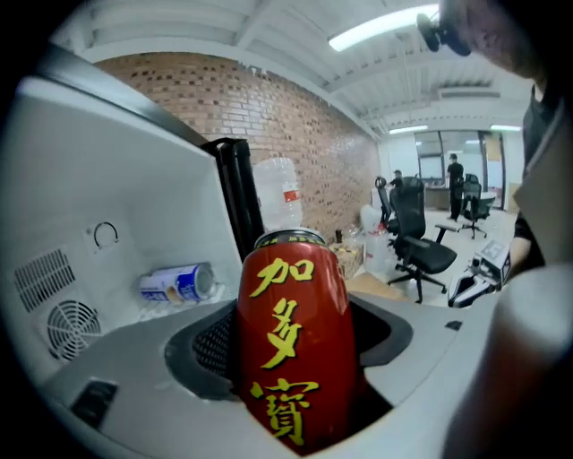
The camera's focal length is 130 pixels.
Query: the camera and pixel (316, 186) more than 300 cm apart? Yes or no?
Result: no
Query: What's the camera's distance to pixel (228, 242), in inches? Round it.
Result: I'd say 8 in.
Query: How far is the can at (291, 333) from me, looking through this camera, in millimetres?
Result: I'd say 62 mm.
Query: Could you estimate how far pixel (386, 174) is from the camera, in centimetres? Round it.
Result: It's roughly 415 cm from the lens.
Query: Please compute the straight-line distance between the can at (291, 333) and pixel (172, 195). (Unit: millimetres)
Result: approx 247 mm
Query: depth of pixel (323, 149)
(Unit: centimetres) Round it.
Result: The depth is 168 cm.
